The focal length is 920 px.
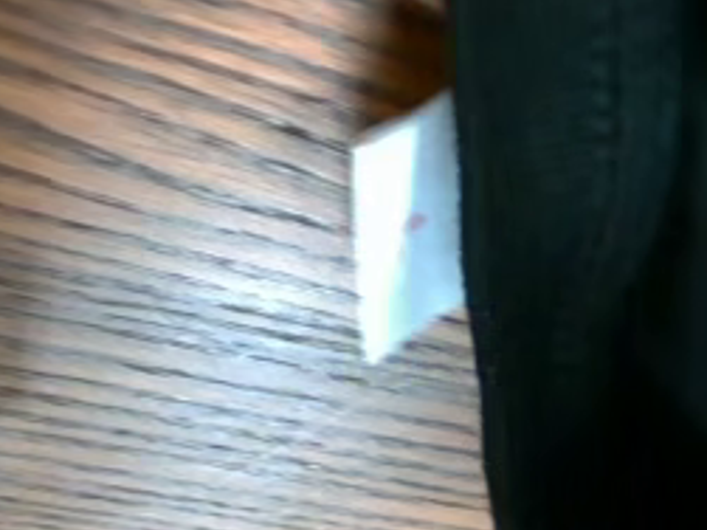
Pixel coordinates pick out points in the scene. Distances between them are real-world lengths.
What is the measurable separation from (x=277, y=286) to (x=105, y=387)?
0.97 inches

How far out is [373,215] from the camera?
0.319 ft

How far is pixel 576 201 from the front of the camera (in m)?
0.09

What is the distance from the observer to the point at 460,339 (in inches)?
4.23

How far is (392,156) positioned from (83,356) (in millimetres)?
42

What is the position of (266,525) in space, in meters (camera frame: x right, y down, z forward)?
(-0.012, 0.036, 0.123)

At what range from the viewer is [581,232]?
93 mm

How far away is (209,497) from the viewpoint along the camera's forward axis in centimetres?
11.9

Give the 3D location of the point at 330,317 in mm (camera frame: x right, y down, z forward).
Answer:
(-3, 6, 104)

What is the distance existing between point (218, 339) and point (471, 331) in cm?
2.9

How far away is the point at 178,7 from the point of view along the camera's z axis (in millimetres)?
83

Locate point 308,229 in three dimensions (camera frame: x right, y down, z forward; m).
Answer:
(-0.005, -0.004, 0.097)

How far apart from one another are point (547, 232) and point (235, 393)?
4.2 cm

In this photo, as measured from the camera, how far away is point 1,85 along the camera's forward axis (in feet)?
0.28

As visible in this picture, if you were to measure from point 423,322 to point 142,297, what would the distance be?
32 millimetres

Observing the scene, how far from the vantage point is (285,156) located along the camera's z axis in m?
0.09

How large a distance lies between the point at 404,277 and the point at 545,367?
0.02 metres

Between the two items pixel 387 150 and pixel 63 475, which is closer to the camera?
pixel 387 150

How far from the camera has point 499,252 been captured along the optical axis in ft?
0.31

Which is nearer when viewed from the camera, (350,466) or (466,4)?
(466,4)

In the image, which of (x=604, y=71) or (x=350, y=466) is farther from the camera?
(x=350, y=466)
